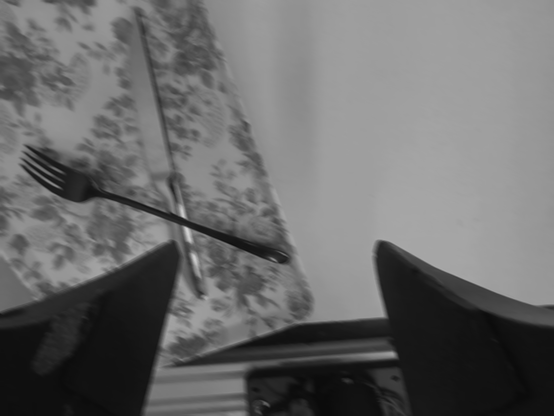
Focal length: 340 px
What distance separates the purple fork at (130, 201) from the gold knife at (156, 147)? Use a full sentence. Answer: The direct distance between the purple fork at (130, 201) and the gold knife at (156, 147) works out to 1.9 inches.
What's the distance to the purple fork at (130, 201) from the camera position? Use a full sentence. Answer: The scene depth at the purple fork at (130, 201) is 10.2 inches.
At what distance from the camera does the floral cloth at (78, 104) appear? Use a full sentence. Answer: The floral cloth at (78, 104) lies at roughly 9.2 inches from the camera.
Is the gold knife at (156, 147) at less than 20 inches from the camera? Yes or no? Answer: yes
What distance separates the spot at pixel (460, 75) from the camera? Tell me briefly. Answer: The spot at pixel (460, 75) sits 9.8 inches from the camera.
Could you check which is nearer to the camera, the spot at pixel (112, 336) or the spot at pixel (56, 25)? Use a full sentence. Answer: From the camera's viewpoint, the closer of the spot at pixel (112, 336) and the spot at pixel (56, 25) is the spot at pixel (112, 336).
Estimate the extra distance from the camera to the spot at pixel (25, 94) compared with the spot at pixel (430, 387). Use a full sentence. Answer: Along the depth axis, the spot at pixel (25, 94) lies beyond the spot at pixel (430, 387) by 5.2 inches.
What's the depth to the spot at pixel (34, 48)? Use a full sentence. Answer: The z-distance from the camera to the spot at pixel (34, 48) is 8.7 inches.
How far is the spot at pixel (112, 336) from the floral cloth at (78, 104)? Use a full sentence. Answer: As the crow flies, the spot at pixel (112, 336) to the floral cloth at (78, 104) is 8.0 inches.
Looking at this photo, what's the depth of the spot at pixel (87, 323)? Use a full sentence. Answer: The camera is separated from the spot at pixel (87, 323) by 3.1 inches.
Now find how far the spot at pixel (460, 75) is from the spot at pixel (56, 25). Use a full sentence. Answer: The distance of the spot at pixel (56, 25) from the spot at pixel (460, 75) is about 11.1 inches.
